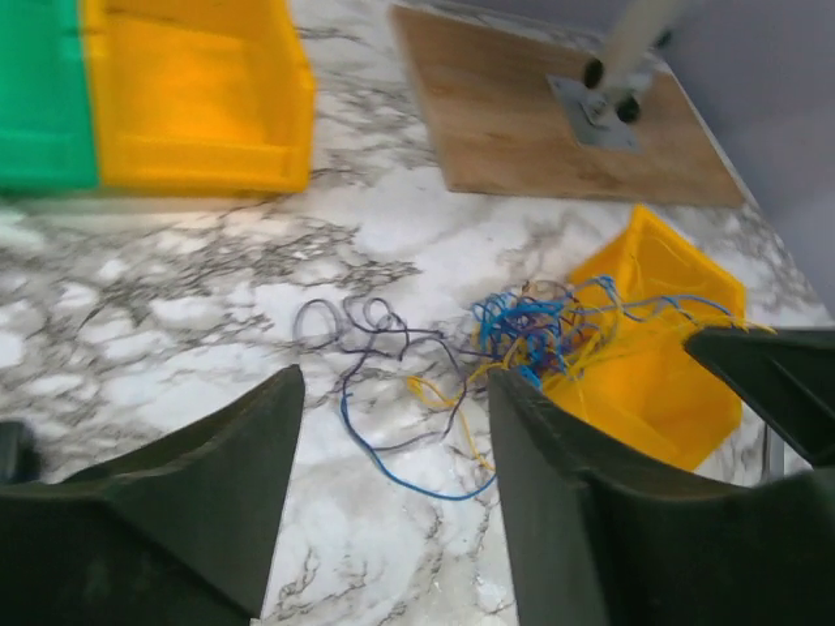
State the distance between the gripper fingertips and the small yellow bin seen at column 654, row 398. In cm, please. No need to be exact. Digits only. -> 35
The wooden board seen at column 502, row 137 sits on which side of the fingers, left or right? -> right
How far does the camera sit from the wooden board, in cm? No need to be exact. Digits only. -> 48
